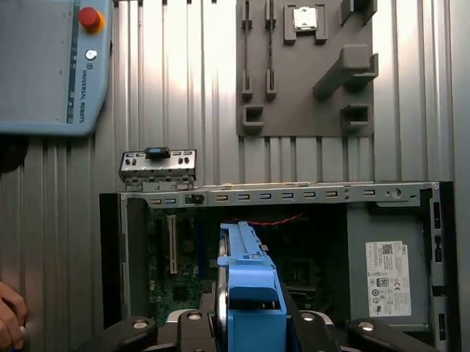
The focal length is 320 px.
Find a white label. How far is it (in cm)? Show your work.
Location: (386, 256)
Edges: (386, 242), (390, 316)
Size in pixels = √((390 - 386)² + (316 - 242)²) = 74 px
True size ≈ 7.6 cm
Depth = focal length · true size / size in pixels = 320 · 7.6 / 74 = 32.9 cm
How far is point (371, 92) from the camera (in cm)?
48.5
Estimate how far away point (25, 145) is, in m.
0.52
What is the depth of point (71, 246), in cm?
51.2
